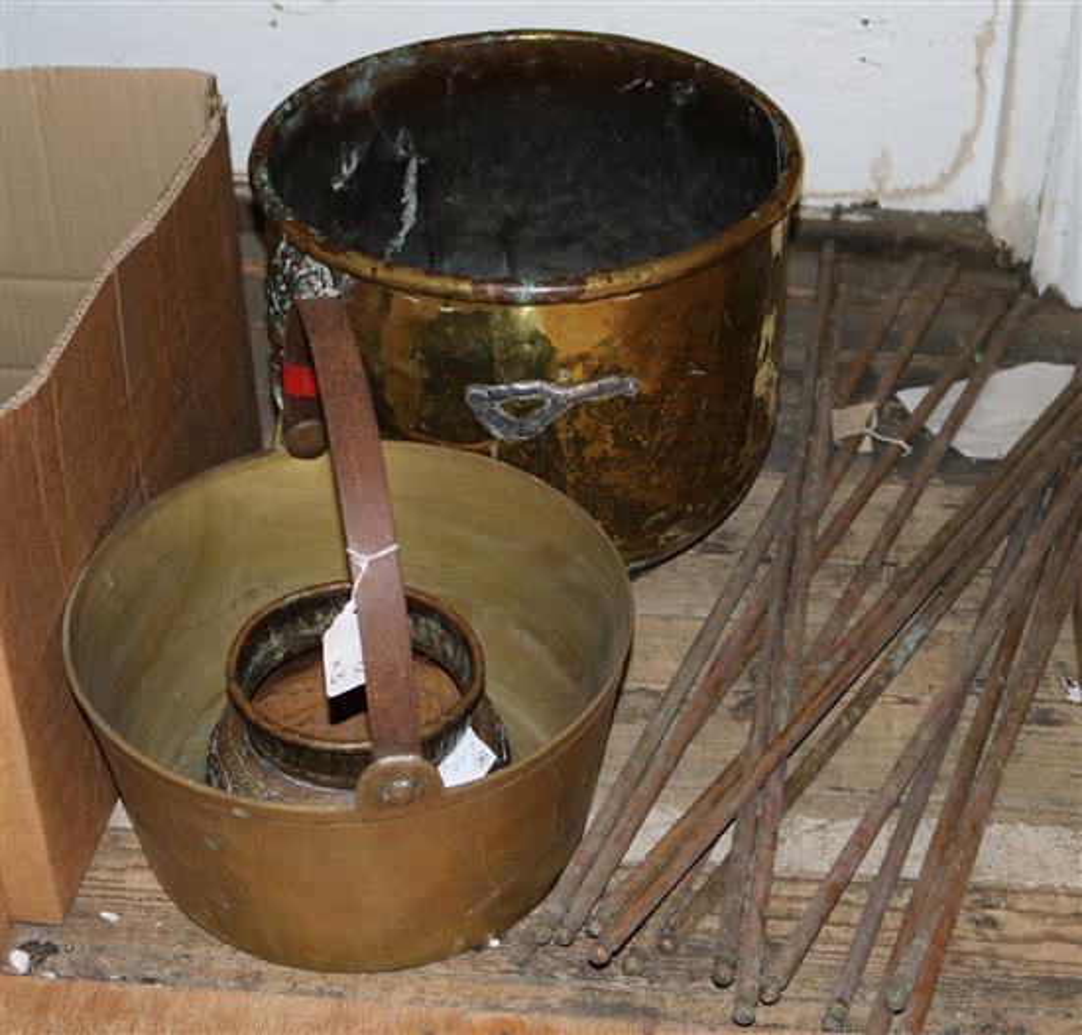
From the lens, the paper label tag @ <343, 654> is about 5 feet away.
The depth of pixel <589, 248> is 7 feet.
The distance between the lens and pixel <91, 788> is 6 feet.
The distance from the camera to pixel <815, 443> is 6 feet.
